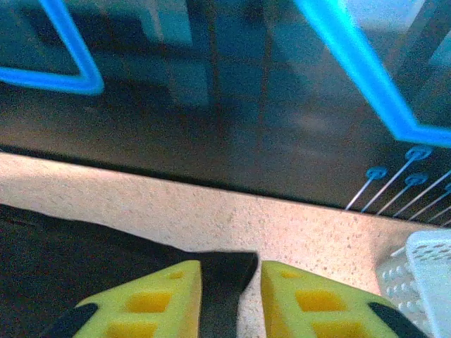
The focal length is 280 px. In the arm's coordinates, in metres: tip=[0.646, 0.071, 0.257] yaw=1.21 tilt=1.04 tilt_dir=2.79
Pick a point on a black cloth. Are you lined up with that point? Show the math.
Black cloth: pixel (58, 260)
Going straight down, the gripper lands at: (232, 326)
Offset right in the image ≈ -0.195 m
Offset up in the image ≈ 0.063 m
Image right, in the arm's axes = (cos(yaw), sin(yaw)) = (cos(1.21), sin(1.21)) = (0.353, 0.936)
Image up, in the arm's axes = (-sin(yaw), cos(yaw)) = (-0.936, 0.353)
Move = offset right × image right + offset up × image up = -0.195 × (0.353, 0.936) + 0.063 × (-0.936, 0.353) = (-0.128, -0.160) m
Goal = tip + move = (0.646, 0.071) + (-0.128, -0.160) = (0.518, -0.089) m
Distance to move = √((-0.128)² + (-0.160)²) = 0.205 m
Lined up (within 0.02 m)? 0.205 ≥ 0.02, so no
